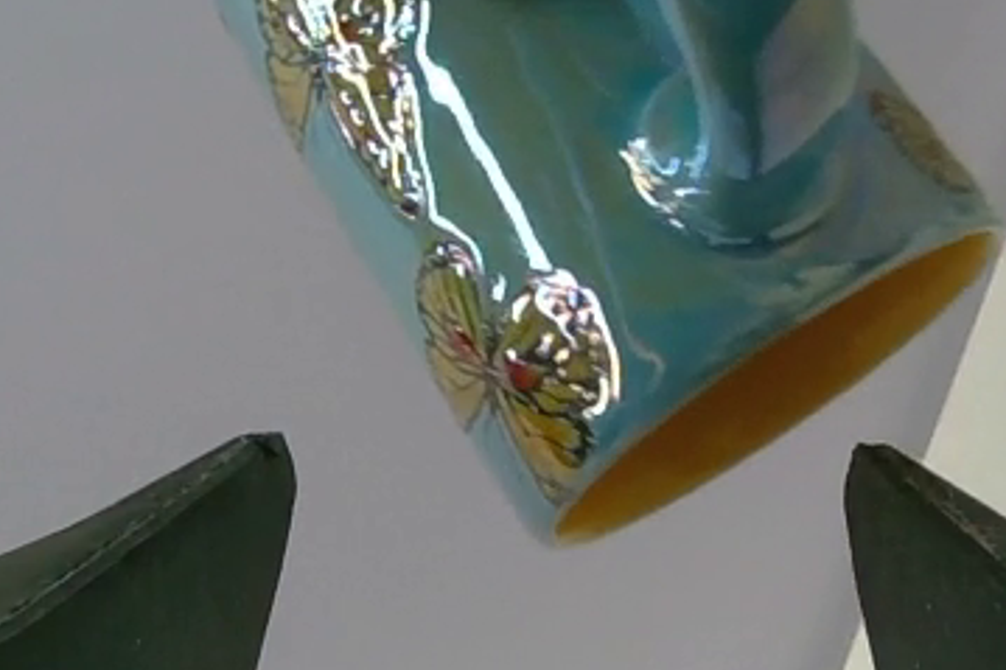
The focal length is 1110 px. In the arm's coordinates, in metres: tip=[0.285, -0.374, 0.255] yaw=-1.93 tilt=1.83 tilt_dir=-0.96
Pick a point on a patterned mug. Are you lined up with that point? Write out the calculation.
Patterned mug: at (651, 211)
Where the gripper would land, going straight down: (562, 464)
Gap right in the picture ≈ 0.036 m
Gap up in the picture ≈ -0.011 m (measured parallel to the ground, though from here the point appears above the landing spot)
Picture right, in the arm's axes = (cos(yaw), sin(yaw)) = (cos(-1.93), sin(-1.93)) = (-0.352, -0.936)
Picture up, in the arm's axes = (-sin(yaw), cos(yaw)) = (0.936, -0.352)
Move = gap right × picture right + gap up × picture up = 0.036 × (-0.352, -0.936) + (-0.011) × (0.936, -0.352) = (-0.023, -0.030) m
New position = tip + move = (0.285, -0.374) + (-0.023, -0.030) = (0.262, -0.404) m
Length of the move = √((-0.023)² + (-0.030)²) = 0.038 m
Lined up (within 0.02 m)? 0.038 ≥ 0.02, so no
